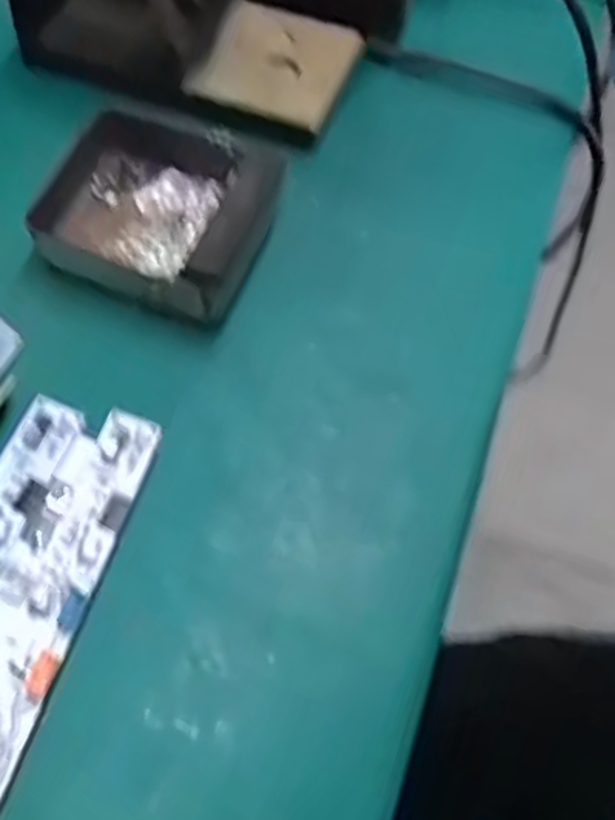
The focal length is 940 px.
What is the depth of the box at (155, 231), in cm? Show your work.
Endpoints: (60, 165), (262, 247)
Real size ≈ 9.5 cm
Size in the image = sqrt((262 - 60)^2 + (247 - 165)^2) = 218 px
Depth = focal length * real size / size in the image = 940 * 9.5 / 218 = 41.0 cm
